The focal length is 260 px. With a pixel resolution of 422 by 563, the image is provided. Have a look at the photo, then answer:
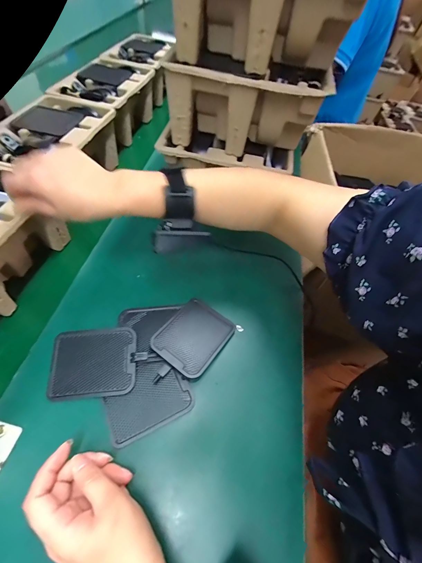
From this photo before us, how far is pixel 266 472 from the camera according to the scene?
38.6cm

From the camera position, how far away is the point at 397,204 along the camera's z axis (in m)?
0.198

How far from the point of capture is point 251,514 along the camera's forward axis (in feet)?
1.160

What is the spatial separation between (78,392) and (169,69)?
1.388 feet

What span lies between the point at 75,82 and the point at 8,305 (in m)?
0.503

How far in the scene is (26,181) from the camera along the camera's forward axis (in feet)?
0.863

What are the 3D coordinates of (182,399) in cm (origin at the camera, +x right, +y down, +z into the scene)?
(-3.5, 14.1, 30.8)

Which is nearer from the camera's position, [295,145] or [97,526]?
[97,526]

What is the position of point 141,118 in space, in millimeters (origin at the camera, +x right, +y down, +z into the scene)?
(-184, -431, 680)

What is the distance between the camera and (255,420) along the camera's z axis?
0.421 meters

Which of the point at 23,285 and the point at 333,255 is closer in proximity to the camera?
the point at 333,255

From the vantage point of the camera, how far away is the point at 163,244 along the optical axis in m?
0.320

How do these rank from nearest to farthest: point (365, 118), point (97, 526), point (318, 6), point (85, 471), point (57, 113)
point (97, 526)
point (85, 471)
point (318, 6)
point (57, 113)
point (365, 118)

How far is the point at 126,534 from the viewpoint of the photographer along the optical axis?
0.649 ft

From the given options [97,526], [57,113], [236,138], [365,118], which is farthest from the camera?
[365,118]

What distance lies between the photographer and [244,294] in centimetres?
41.8

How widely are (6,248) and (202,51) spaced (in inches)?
15.56

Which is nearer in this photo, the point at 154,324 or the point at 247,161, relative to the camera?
the point at 154,324

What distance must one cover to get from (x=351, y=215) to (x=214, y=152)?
28.3 cm

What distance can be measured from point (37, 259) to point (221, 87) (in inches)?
14.70

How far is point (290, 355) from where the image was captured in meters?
0.435

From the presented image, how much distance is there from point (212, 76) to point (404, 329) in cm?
36.0

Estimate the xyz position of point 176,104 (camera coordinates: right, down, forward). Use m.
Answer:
(-0.049, -0.256, 0.373)
